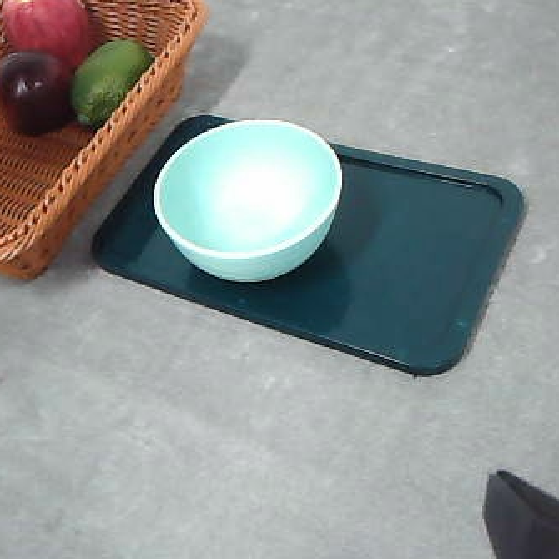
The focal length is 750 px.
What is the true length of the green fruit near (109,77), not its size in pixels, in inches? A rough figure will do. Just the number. 3
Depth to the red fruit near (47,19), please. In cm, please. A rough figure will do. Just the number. 60
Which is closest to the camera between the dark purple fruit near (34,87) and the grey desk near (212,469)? grey desk
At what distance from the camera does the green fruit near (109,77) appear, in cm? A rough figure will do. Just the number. 56
